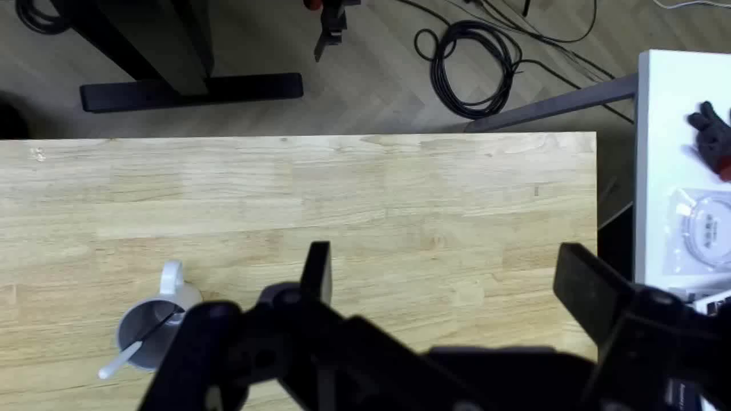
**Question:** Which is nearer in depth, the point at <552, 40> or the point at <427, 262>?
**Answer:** The point at <427, 262> sits closer.

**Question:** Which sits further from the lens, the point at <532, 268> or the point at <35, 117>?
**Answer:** The point at <35, 117> is more distant.

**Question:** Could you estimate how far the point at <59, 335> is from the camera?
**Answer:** Depth: 567 millimeters.

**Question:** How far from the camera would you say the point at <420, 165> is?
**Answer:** It's roughly 680 millimeters from the lens.

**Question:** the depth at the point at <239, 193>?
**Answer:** Close to 614 millimeters.

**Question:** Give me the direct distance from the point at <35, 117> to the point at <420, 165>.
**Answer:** Estimated: 1109 millimeters.

